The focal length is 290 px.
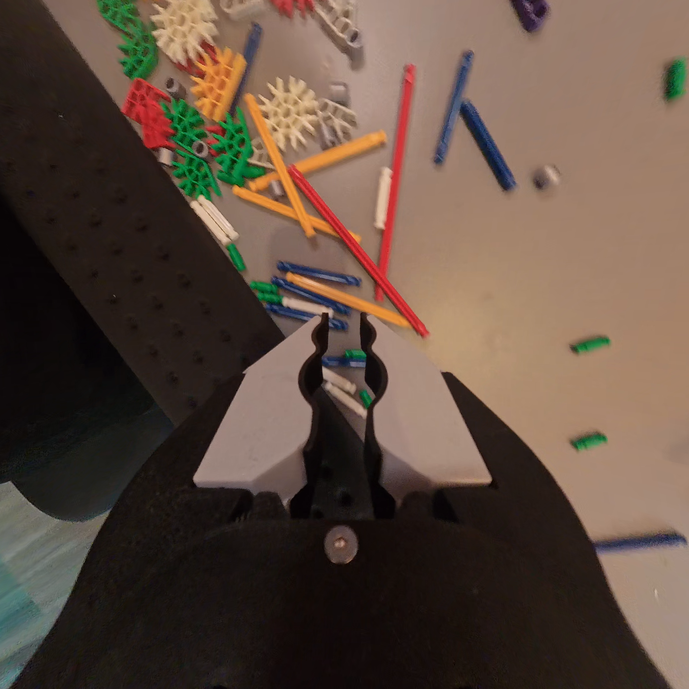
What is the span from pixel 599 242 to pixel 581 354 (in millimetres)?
64

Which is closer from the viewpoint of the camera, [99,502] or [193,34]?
[193,34]

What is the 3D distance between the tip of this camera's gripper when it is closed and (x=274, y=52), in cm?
16.6

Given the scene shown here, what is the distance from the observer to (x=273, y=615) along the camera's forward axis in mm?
42

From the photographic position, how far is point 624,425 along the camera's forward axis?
0.575ft

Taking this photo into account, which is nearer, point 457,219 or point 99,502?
point 457,219

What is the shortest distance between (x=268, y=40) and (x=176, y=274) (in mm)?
150

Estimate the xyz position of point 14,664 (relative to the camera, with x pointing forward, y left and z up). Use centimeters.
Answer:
(174.7, 199.4, -193.1)

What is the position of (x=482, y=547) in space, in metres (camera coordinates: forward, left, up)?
(0.049, -0.023, -0.035)

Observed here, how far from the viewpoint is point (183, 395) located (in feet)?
0.627

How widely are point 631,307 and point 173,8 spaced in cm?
31.4

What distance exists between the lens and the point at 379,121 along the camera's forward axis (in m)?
0.171

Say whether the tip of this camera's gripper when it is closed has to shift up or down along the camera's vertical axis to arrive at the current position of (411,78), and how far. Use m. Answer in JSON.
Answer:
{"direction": "up", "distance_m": 0.133}

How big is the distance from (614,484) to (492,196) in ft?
0.632

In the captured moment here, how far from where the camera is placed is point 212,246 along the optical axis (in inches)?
7.33

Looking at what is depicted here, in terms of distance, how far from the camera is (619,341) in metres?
0.169

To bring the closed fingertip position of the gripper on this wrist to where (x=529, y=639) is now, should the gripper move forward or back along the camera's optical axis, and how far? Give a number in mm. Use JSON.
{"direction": "back", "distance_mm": 113}

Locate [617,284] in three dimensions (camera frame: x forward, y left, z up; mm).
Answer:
(165, -156, 34)

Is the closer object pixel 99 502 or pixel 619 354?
pixel 619 354

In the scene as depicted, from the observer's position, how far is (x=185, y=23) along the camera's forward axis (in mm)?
170

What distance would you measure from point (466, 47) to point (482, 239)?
0.103 m

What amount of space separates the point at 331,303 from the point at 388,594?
156mm

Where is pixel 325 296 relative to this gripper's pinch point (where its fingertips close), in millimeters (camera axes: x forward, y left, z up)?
(33, 13, 16)

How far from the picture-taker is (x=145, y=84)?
18.0 cm

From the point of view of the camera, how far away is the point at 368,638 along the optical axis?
0.040 m
